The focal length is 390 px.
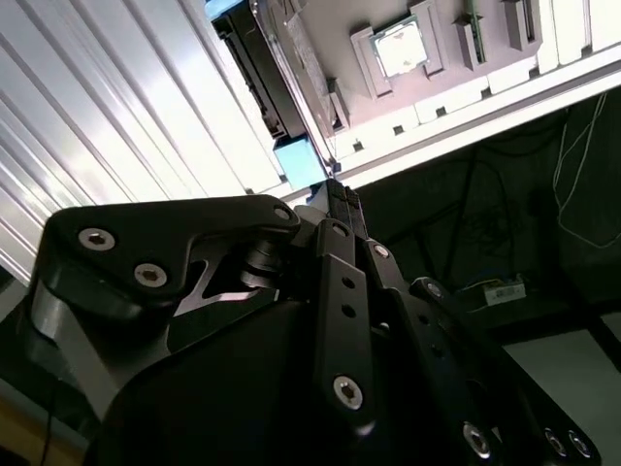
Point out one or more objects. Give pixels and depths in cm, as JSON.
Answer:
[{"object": "small square silver chip", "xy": [398, 47], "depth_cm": 29.6}]

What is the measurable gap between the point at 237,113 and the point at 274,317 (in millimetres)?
302

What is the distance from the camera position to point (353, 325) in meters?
0.082

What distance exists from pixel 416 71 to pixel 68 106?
0.316 m

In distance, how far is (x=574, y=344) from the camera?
1598 mm

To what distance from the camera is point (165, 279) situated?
0.074 m

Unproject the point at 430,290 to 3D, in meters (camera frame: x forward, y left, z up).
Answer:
(0.119, -0.037, -0.018)

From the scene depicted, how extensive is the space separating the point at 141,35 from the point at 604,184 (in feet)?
4.826

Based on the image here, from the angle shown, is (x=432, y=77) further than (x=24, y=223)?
No

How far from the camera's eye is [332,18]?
29.8 centimetres

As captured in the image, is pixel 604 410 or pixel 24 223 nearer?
pixel 24 223

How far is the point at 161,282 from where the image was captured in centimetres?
7.3

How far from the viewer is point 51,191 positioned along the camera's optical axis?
0.407m

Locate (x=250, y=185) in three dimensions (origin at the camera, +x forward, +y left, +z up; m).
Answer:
(0.393, 0.060, 0.046)

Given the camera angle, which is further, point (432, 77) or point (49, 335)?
point (432, 77)

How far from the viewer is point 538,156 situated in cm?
122.0

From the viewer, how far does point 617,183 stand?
1261 millimetres

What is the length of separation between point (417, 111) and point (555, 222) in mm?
1269
